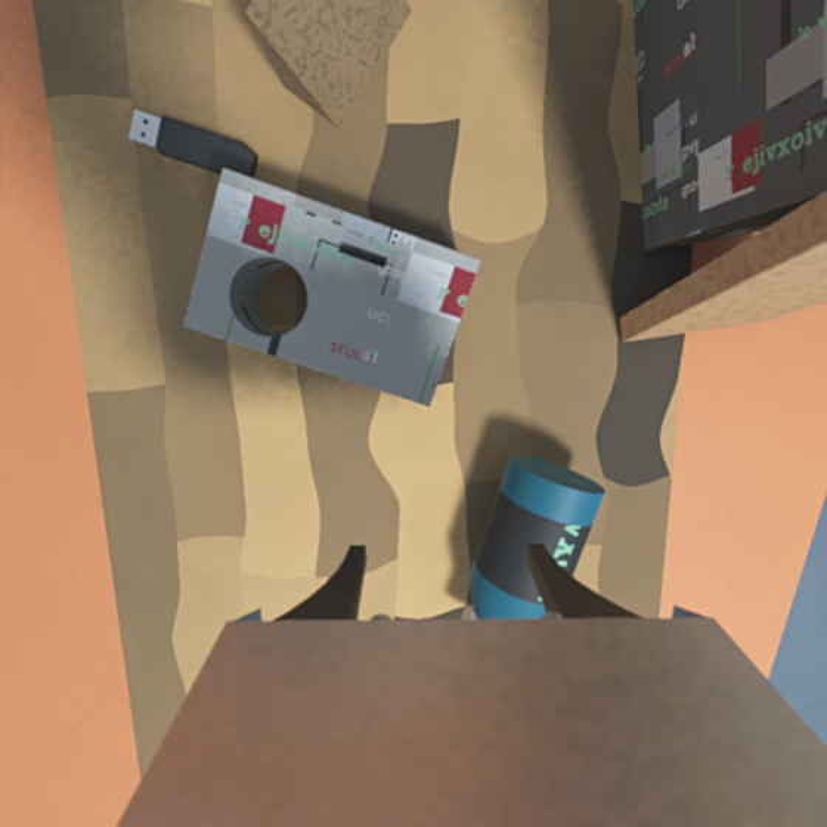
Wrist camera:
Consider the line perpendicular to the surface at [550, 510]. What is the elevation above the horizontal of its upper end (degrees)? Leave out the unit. 75
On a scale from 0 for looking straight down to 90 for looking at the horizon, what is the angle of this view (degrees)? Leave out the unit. 10
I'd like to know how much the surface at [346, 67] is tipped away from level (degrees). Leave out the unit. 59
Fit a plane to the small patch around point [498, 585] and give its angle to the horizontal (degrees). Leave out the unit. 41
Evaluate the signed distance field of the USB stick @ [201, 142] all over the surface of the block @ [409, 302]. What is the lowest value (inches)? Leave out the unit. 0.2
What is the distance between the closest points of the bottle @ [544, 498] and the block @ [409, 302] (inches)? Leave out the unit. 1.8
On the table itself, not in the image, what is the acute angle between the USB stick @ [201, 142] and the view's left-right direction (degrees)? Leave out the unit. 17
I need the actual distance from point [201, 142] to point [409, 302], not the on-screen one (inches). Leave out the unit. 4.5
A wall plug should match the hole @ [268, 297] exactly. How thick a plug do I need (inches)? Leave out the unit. 1.2
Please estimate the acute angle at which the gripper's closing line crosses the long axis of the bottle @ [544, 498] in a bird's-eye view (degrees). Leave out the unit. 73
